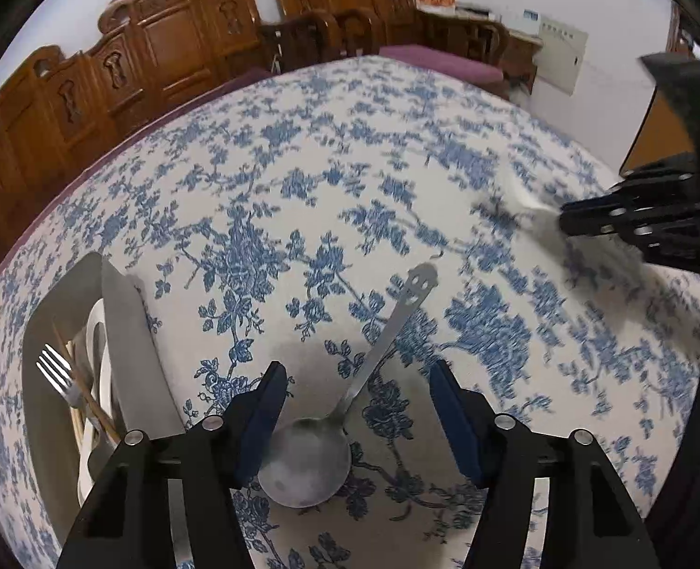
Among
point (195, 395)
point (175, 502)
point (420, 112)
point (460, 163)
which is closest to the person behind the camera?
point (175, 502)

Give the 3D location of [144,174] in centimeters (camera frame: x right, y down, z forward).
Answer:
(-28.5, -15.4, 30.0)

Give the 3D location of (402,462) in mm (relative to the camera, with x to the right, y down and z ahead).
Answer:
(26, 89, 122)

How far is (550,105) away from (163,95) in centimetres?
192.9

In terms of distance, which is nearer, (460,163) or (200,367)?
(200,367)

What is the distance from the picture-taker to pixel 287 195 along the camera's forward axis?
9.22 inches

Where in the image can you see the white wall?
[605,17]

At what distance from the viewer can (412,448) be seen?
12.6cm

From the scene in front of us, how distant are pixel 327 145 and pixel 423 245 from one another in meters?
0.163

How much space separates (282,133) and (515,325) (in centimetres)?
31.3

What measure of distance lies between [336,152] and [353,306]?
0.567 feet

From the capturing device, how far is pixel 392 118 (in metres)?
0.308

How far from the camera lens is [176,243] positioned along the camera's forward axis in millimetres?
215

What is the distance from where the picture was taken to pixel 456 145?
0.270 m

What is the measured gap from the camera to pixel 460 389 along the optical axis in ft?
0.294

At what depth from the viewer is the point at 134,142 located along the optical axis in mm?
661

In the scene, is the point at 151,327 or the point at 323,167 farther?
the point at 323,167

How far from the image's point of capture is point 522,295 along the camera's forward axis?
0.169 m
